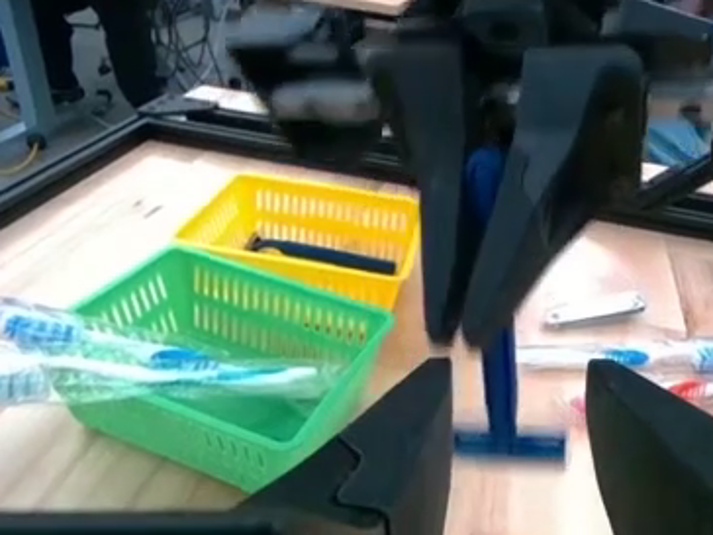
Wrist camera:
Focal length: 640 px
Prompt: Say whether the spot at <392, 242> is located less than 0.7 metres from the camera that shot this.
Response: Yes.

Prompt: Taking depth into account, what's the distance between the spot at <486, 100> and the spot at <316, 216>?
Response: Around 328 millimetres.

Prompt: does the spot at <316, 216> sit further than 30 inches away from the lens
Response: No.

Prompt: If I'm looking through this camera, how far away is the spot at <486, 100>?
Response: Around 184 millimetres.

